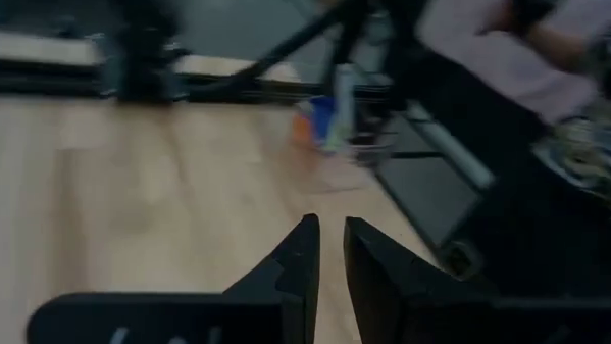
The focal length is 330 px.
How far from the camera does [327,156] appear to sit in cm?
61.3

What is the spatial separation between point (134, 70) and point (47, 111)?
13.3 cm

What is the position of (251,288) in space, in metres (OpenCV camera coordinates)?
(-0.010, 0.022, 0.061)

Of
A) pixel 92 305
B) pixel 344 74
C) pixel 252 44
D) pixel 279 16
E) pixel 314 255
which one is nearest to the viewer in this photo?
pixel 92 305

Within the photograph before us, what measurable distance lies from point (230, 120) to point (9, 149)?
0.307 metres

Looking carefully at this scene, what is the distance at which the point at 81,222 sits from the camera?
36.6 centimetres

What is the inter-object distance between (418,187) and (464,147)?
90.4cm

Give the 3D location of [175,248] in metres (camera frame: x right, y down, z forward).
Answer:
(-0.150, 0.089, 0.380)

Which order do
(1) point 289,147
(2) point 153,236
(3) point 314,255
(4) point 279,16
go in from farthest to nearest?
1. (4) point 279,16
2. (1) point 289,147
3. (2) point 153,236
4. (3) point 314,255

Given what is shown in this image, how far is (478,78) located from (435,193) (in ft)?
3.963

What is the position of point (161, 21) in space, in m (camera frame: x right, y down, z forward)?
(-0.211, -0.220, 0.485)

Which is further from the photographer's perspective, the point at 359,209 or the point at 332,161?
the point at 332,161

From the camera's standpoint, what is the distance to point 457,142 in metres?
2.818

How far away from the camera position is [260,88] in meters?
0.682

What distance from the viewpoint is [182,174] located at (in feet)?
1.534

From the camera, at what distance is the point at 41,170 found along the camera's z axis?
1.305 feet

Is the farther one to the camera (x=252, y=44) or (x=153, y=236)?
(x=252, y=44)

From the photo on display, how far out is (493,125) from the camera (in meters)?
2.632

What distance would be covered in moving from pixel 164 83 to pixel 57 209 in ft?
0.898

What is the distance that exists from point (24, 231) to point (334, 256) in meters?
0.350

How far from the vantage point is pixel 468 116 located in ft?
9.222

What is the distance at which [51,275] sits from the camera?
31.7 cm

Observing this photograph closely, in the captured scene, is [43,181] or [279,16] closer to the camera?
[43,181]
